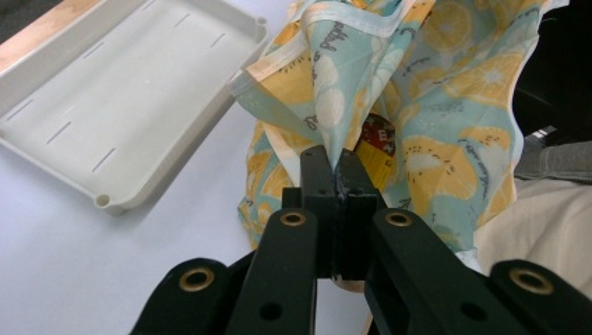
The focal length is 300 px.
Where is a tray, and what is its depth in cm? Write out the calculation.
Position in the image: (116, 99)
Edge pixels: (66, 29), (203, 137)
Apparent size = √((203 − 66)² + (137 − 29)²) = 174 px
True size ≈ 21.3 cm
Distance = focal length × true size / apparent size = 300 × 21.3 / 174 = 36.7 cm
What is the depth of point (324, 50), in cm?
10.1
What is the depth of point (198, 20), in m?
0.458
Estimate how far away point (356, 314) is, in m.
0.336
